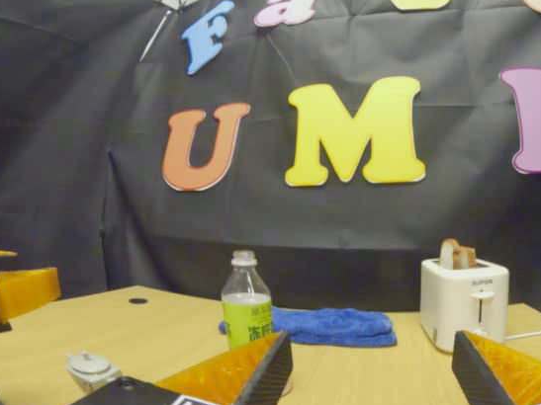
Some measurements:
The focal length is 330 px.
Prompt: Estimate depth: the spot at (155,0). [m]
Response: 1.389

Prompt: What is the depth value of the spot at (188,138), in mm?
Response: 1043

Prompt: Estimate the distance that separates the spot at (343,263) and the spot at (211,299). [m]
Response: 0.428

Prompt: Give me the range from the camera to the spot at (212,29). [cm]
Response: 115.4

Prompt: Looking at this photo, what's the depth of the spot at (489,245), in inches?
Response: 22.4

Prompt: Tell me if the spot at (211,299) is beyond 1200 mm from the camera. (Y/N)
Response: N

